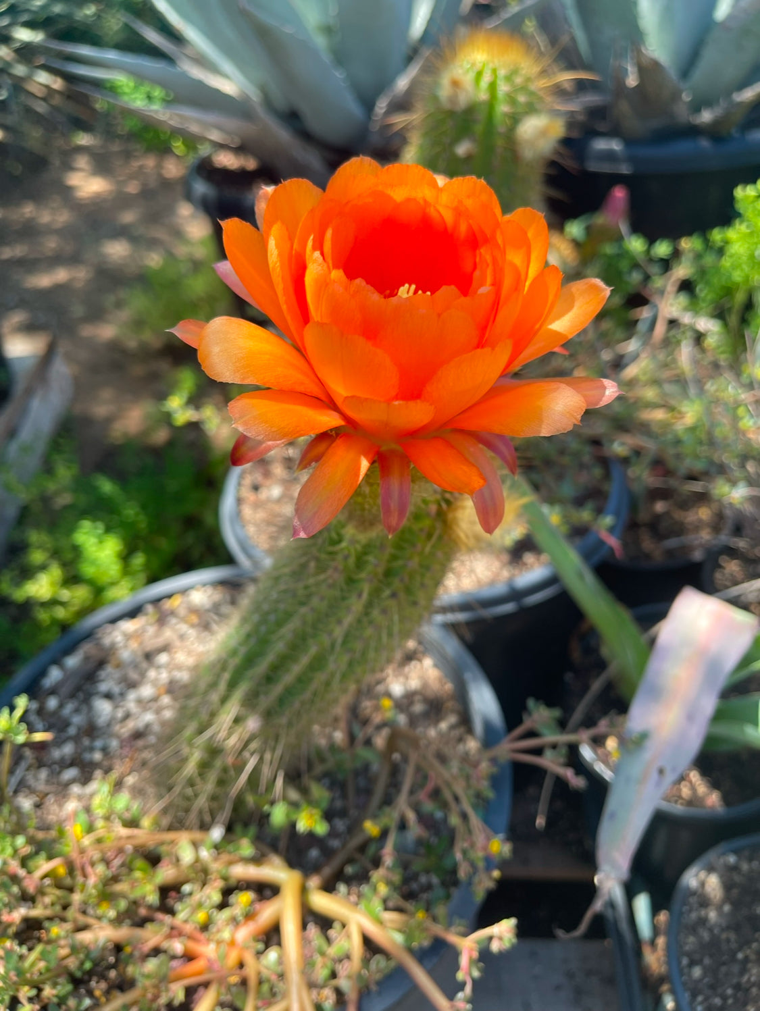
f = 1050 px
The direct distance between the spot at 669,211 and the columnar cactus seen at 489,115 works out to 7 inches.
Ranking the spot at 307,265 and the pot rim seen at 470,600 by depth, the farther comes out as the pot rim seen at 470,600.
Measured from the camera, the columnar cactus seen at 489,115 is 16 inches away.
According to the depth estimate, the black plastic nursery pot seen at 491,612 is 17 inches from the camera.
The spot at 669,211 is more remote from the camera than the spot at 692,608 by 9 inches.
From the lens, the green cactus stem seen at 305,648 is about 12 inches away.
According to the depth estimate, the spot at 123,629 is 16 inches from the camera.
